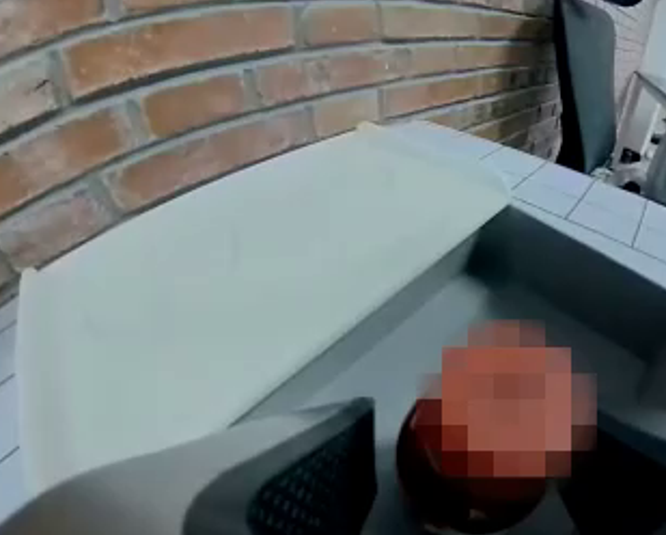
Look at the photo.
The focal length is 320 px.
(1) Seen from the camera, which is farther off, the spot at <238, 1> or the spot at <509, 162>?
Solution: The spot at <509, 162>.
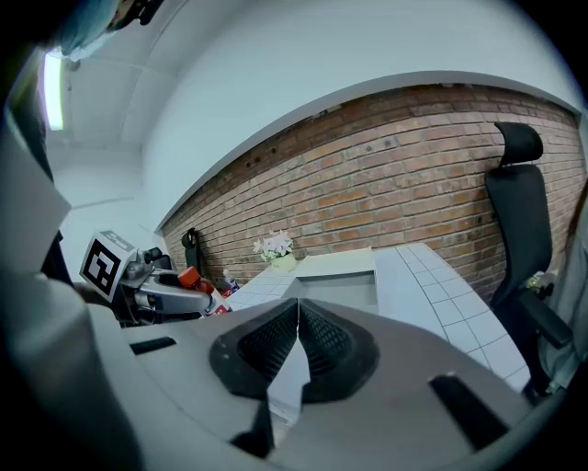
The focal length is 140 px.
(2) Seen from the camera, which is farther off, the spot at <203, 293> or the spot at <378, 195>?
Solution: The spot at <378, 195>.
